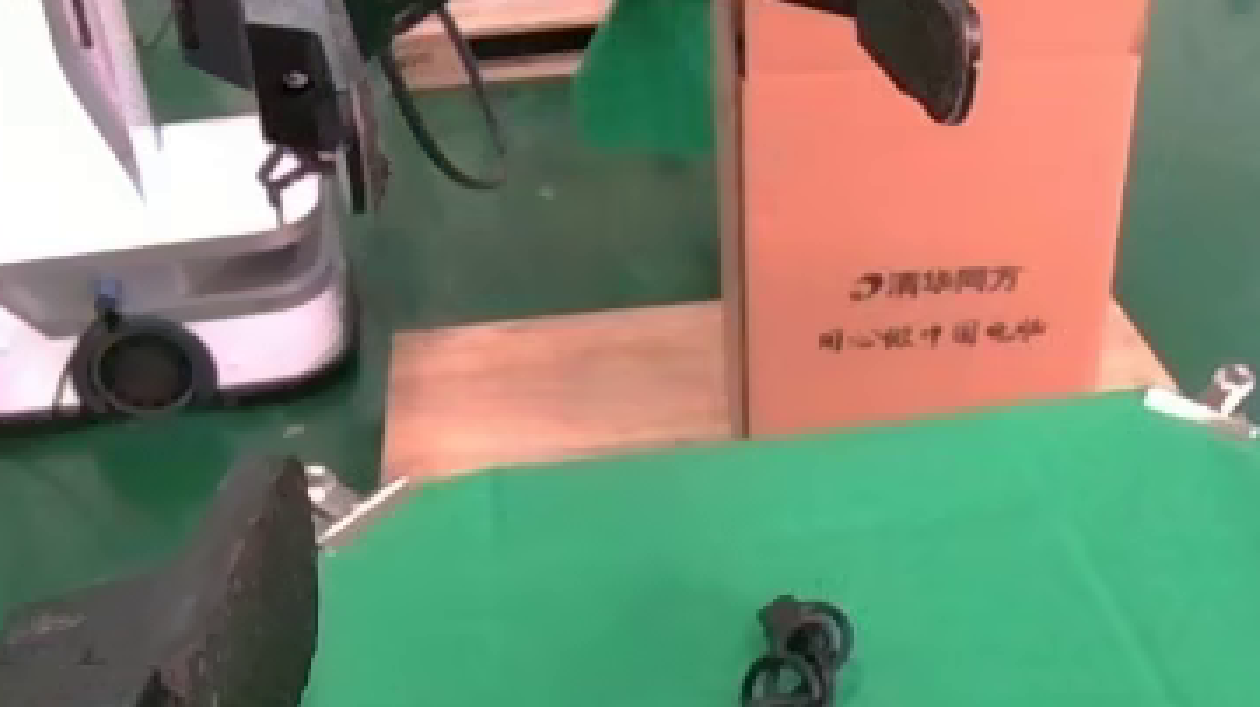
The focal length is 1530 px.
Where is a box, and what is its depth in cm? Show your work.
Location: (915, 229)
Edges: (722, 136), (1128, 136)
Apparent size = 1128 - 722 = 406 px
True size: about 41.4 cm
Depth = focal length * true size / apparent size = 1530 * 41.4 / 406 = 156.0 cm
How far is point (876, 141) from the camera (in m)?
1.533
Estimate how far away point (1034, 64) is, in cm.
149.9
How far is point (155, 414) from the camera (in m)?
2.372
